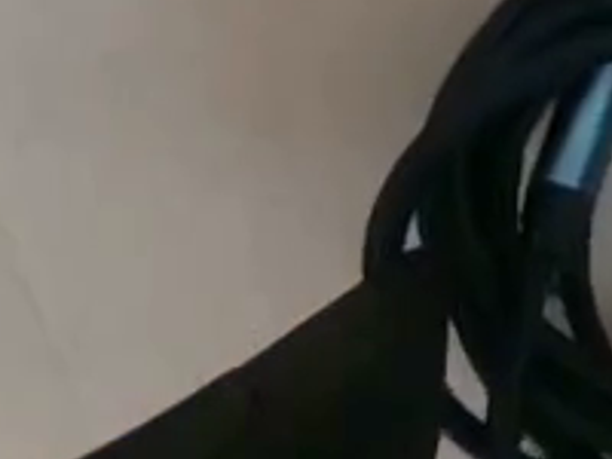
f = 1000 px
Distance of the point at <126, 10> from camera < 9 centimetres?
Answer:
no
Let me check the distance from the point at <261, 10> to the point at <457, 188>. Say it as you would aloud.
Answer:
three centimetres
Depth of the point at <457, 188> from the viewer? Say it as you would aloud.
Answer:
eleven centimetres
